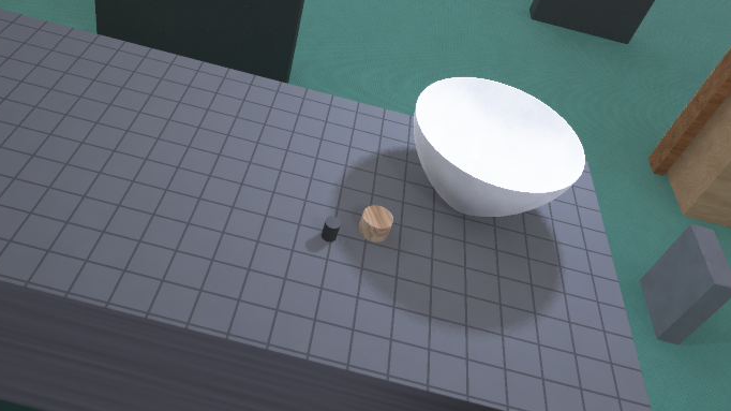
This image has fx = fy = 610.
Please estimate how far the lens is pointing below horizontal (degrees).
approximately 45°
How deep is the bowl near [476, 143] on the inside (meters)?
approximately 0.134m
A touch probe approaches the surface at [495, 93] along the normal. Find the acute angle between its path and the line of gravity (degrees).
approximately 78°
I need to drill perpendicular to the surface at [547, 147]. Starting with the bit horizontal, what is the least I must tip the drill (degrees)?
approximately 24°
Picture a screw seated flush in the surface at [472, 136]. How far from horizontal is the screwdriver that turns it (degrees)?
approximately 36°
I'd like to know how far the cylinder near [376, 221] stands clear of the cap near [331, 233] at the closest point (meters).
approximately 0.036m
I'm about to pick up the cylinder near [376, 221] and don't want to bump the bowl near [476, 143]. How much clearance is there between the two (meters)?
approximately 0.077m
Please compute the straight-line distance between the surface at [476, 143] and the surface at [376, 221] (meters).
approximately 0.263m
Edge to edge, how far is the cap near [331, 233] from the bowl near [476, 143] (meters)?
approximately 0.146m
